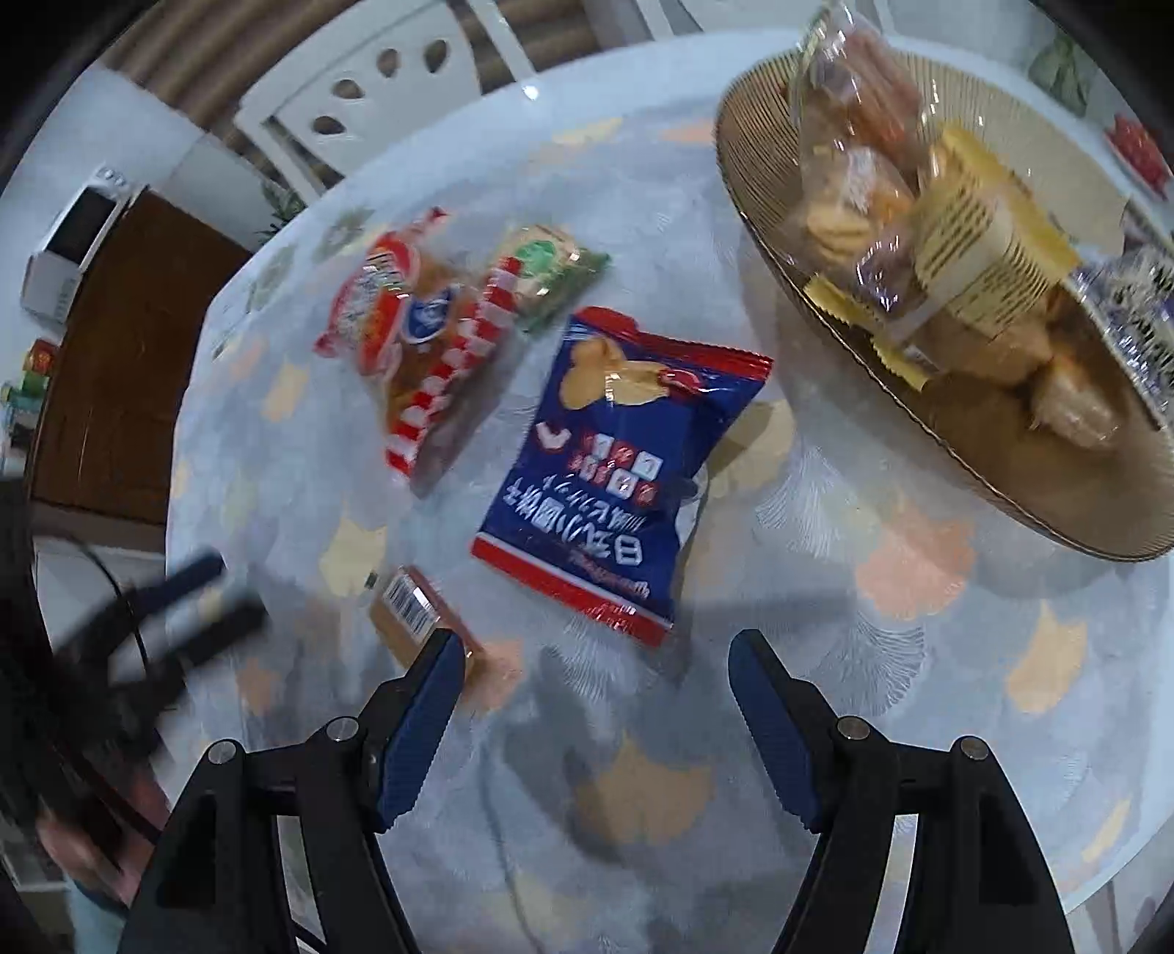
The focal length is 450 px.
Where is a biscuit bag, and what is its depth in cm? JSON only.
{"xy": [633, 409], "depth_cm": 14.8}
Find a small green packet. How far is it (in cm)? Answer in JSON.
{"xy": [556, 266], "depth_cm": 18.0}
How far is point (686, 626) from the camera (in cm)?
16.1
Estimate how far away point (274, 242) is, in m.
0.355
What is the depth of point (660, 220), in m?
0.188
